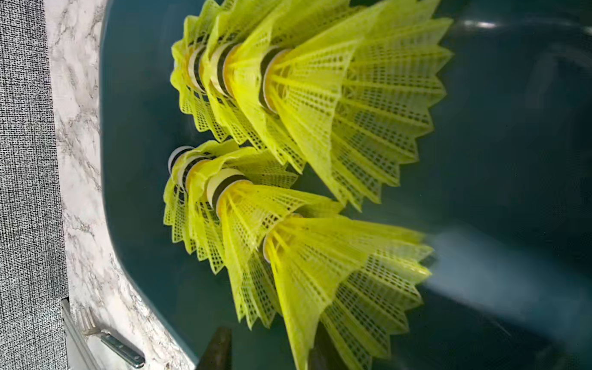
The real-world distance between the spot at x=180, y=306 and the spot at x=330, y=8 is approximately 15.1 cm.
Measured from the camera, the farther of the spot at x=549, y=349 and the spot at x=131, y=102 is the spot at x=131, y=102.
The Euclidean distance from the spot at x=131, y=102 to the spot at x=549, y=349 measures 22.5 cm.
